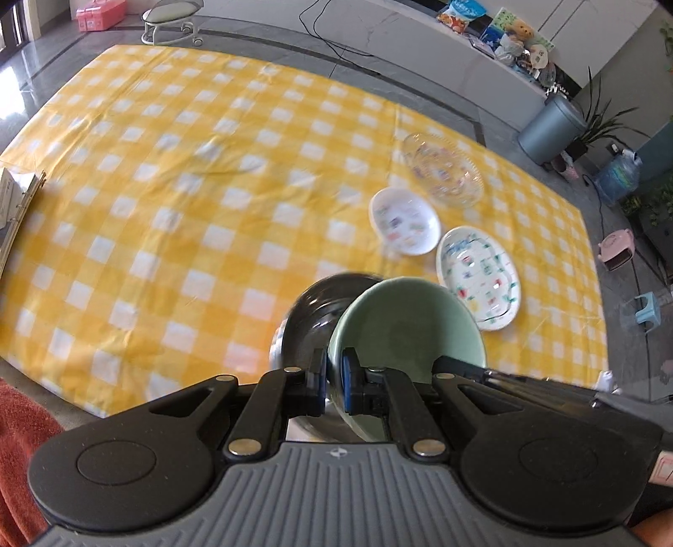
width of the small white dish located at (x=403, y=219) = 10.0 cm
closer: the pale green bowl located at (x=405, y=322) or the small white dish located at (x=403, y=219) = The pale green bowl
distance from camera to the grey bin located at (x=559, y=122) = 117.9 cm
